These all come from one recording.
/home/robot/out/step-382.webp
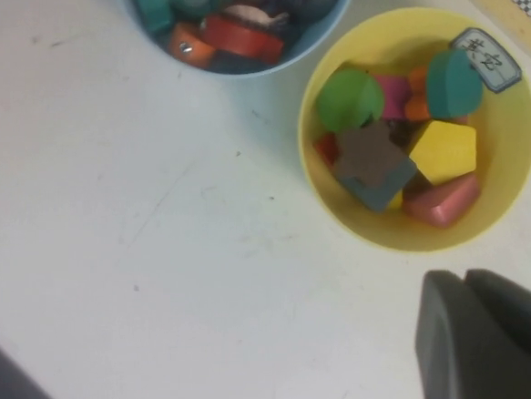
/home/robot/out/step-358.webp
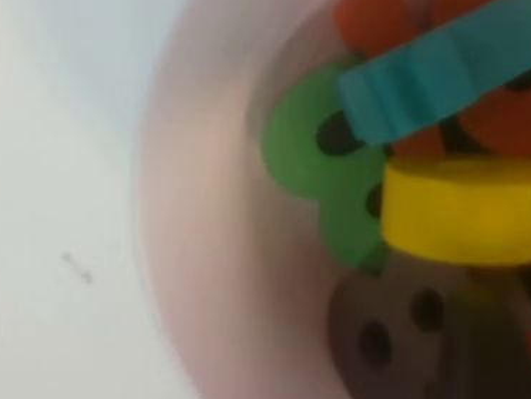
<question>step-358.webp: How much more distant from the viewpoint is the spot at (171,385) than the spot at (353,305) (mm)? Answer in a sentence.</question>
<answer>Seen from the camera, the spot at (171,385) lies further off than the spot at (353,305) by about 32 mm.</answer>
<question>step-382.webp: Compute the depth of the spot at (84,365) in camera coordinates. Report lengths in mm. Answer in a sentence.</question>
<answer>From where the picture was taken, the spot at (84,365) is about 308 mm away.</answer>
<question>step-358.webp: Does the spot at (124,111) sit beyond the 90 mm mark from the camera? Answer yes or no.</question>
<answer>Yes.</answer>
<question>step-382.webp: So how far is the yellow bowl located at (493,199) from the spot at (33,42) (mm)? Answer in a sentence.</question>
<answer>The segment joining the yellow bowl located at (493,199) and the spot at (33,42) has a length of 266 mm.</answer>
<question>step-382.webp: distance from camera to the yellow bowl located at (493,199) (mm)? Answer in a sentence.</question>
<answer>The camera depth at the yellow bowl located at (493,199) is 296 mm.</answer>
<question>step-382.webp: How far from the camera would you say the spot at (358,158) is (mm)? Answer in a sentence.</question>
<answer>The range from the camera to the spot at (358,158) is 295 mm.</answer>
